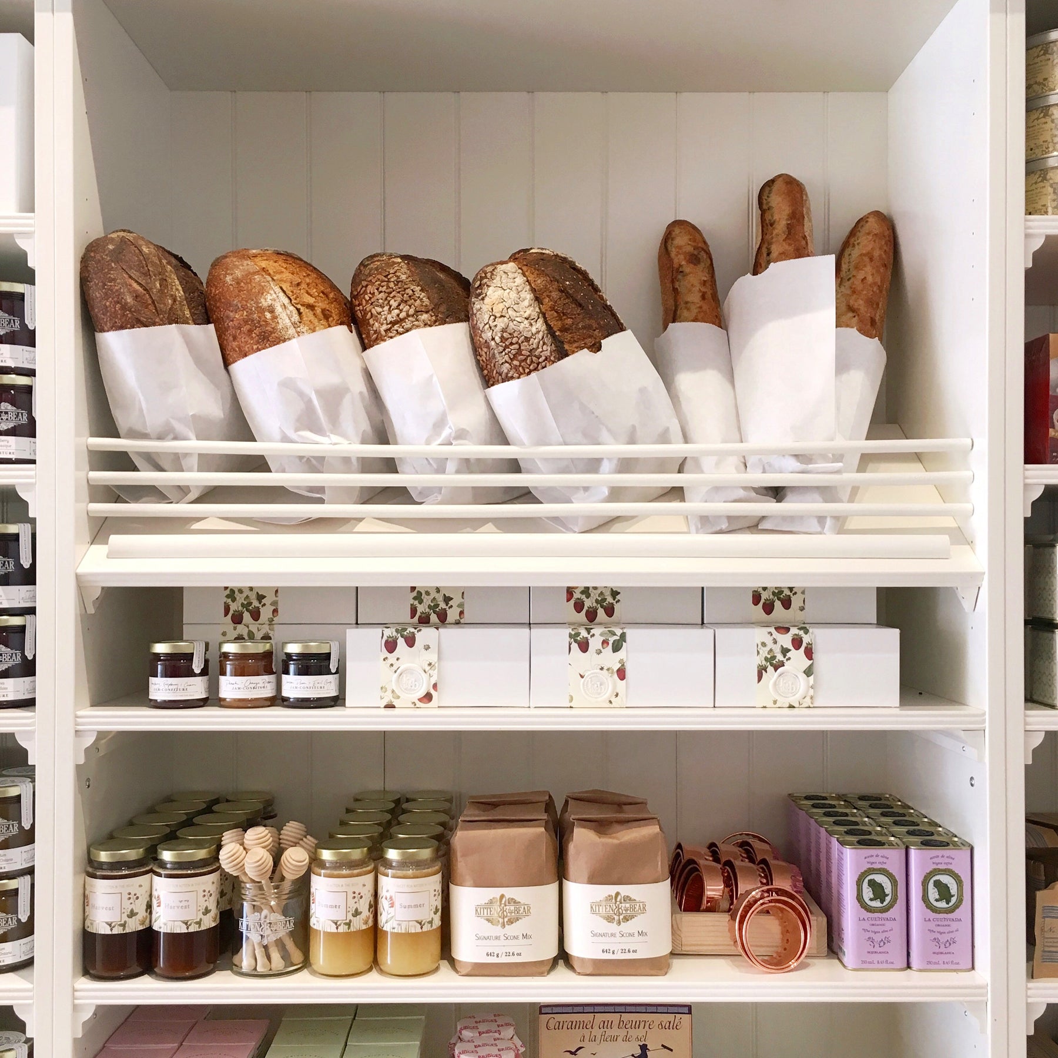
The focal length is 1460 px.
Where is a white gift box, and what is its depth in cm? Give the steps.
Position in the image: (834, 666)
Opposite edges: (717, 663), (899, 666)
Span in the image = sqrt((899 - 717)^2 + (666 - 663)^2) = 182 px
Actual span ≈ 19.8 cm
Distance = focal length * actual span / span in the image = 1460 * 19.8 / 182 = 158.8 cm
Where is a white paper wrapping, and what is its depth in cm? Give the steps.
Position in the image: (785, 360)
Opposite edges: (783, 263), (787, 472)
Span in the image = sqrt((787 - 783)^2 + (472 - 263)^2) = 209 px
Actual span ≈ 23.3 cm
Distance = focal length * actual span / span in the image = 1460 * 23.3 / 209 = 162.8 cm
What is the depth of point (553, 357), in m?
1.572
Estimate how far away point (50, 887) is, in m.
1.522
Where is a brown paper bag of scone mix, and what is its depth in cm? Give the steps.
Position in the image: (504, 892)
Opposite edges: (502, 974), (506, 805)
Span in the image = sqrt((506 - 502)^2 + (974 - 805)^2) = 169 px
Actual span ≈ 17.9 cm
Distance = focal length * actual span / span in the image = 1460 * 17.9 / 169 = 154.6 cm
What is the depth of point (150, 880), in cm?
155.4
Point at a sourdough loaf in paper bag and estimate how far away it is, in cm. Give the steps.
Position in the image: (158, 359)
Opposite edges: (119, 232), (201, 494)
Span in the image = sqrt((201 - 119)^2 + (494 - 232)^2) = 275 px
Actual span ≈ 29.5 cm
Distance = focal length * actual span / span in the image = 1460 * 29.5 / 275 = 156.6 cm
